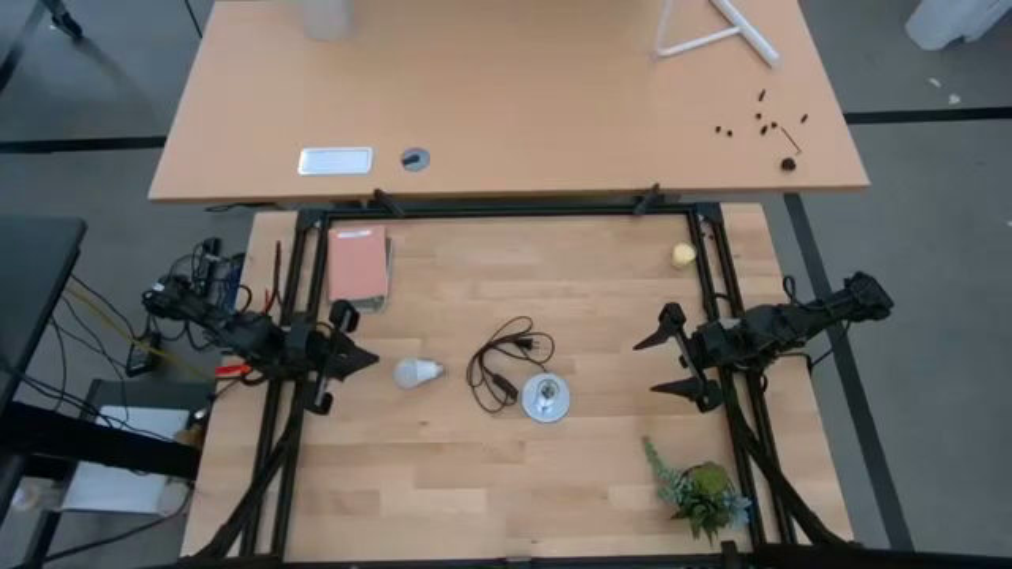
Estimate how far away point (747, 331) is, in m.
0.799
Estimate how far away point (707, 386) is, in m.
0.800
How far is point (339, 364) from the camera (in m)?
0.796
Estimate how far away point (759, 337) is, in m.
0.784
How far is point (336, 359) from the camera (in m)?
0.797
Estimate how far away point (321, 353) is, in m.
0.826
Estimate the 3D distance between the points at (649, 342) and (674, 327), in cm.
5.0
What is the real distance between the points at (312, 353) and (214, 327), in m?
0.209
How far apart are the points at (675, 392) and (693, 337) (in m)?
0.098
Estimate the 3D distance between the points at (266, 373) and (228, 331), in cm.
16.3
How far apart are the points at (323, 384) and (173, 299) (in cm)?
33.8
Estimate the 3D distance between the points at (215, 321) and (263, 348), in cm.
15.5
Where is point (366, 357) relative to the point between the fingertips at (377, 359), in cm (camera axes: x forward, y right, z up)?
-0.4, -1.7, 0.3
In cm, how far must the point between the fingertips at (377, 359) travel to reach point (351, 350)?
4.4
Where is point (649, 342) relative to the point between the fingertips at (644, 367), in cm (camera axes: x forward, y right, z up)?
1.7, 1.3, 4.1
